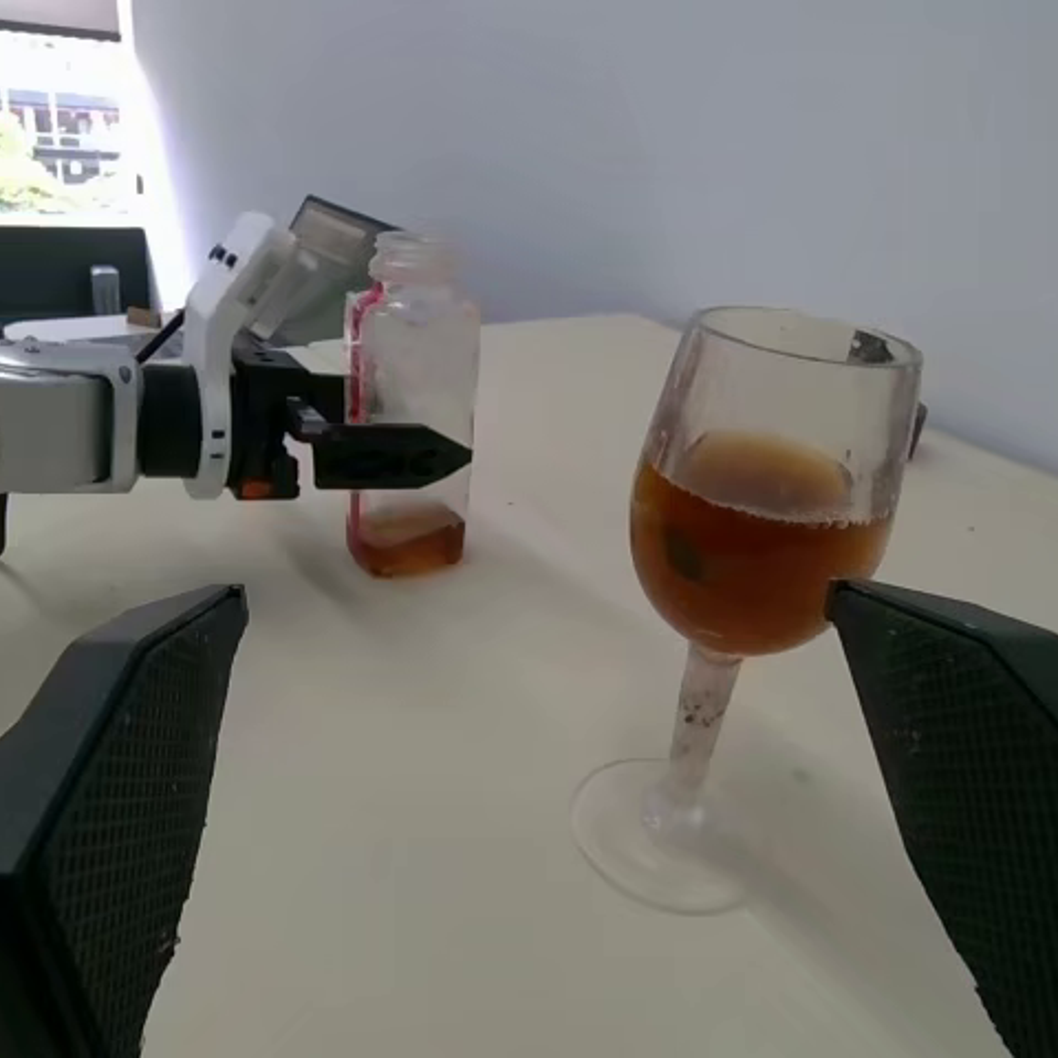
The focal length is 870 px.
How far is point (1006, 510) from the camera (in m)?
0.597
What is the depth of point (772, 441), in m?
0.223
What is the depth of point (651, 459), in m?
0.251
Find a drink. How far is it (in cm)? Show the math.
Location: (739, 541)
Endpoints: (668, 619), (816, 452)
Size in the image = √((816 − 668)² + (619 − 452)²) = 223 px
True size ≈ 6.3 cm
Distance = focal length × true size / size in the image = 870 × 6.3 / 223 = 24.6 cm
